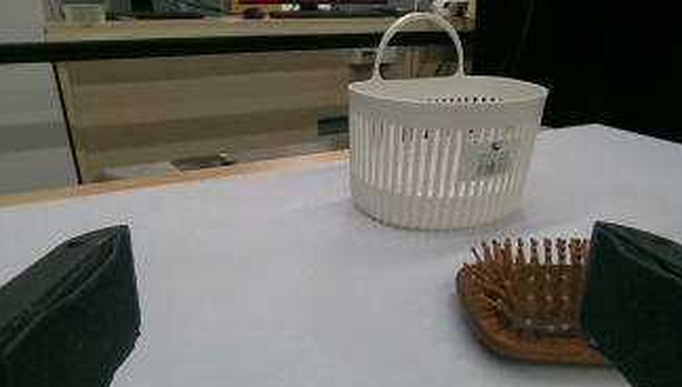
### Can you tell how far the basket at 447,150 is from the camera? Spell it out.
Thirteen inches.

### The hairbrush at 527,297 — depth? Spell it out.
Nine inches.

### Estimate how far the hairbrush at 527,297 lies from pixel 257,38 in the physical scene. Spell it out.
Forty-two inches.

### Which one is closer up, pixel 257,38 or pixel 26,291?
Pixel 26,291.

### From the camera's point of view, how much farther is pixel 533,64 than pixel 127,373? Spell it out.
Fifty-two inches.

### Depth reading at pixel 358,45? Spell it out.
Fifty inches.

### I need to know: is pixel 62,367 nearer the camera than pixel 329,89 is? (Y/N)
Y.

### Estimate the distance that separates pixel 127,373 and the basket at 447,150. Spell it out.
Ten inches.

